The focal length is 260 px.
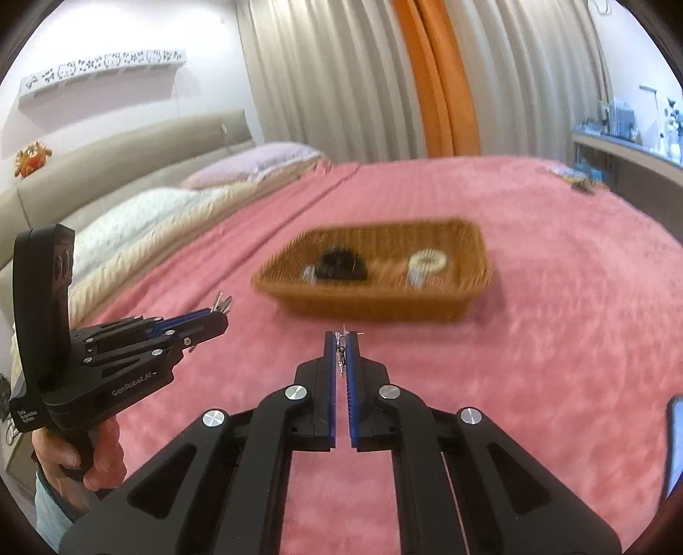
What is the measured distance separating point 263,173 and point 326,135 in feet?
4.089

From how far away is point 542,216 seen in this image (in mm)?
431

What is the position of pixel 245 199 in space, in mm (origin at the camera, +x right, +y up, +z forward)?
(-332, 274, 852)

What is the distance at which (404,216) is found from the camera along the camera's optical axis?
22.61 inches

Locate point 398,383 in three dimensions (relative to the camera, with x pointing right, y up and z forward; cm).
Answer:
(5.2, -9.5, 21.9)

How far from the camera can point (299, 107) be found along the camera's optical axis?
6.114ft

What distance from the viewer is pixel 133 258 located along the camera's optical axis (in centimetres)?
48.3

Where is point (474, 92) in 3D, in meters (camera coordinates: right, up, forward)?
(0.987, 1.364, 1.386)

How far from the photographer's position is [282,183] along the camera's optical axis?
107.0 centimetres

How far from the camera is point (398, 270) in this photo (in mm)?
370

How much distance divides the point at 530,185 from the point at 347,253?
0.681m

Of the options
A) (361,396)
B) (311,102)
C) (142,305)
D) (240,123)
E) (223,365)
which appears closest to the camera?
(361,396)

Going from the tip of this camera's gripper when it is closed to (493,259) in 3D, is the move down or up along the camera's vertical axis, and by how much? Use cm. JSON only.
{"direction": "up", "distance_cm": 6.3}

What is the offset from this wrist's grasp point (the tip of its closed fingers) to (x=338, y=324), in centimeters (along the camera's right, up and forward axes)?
(-0.3, -1.9, 18.3)

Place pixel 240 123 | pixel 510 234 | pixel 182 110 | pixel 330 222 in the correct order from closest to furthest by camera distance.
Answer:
pixel 510 234
pixel 330 222
pixel 182 110
pixel 240 123

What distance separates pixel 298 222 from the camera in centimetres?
70.0

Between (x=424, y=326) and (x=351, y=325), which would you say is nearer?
(x=424, y=326)

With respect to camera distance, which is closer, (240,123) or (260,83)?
(240,123)

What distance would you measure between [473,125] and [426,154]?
44.8 cm

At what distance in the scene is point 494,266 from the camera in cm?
33.0

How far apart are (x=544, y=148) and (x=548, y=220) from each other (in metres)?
1.707

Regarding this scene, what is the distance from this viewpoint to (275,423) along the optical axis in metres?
0.065

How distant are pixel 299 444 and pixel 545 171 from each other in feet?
3.928

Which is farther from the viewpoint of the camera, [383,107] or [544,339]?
[383,107]

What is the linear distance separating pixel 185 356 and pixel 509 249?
0.510m

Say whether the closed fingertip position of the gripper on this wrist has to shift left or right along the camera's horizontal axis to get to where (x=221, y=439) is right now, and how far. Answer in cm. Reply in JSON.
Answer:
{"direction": "left", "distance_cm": 3.4}

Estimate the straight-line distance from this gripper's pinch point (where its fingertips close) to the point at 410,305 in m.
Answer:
0.145
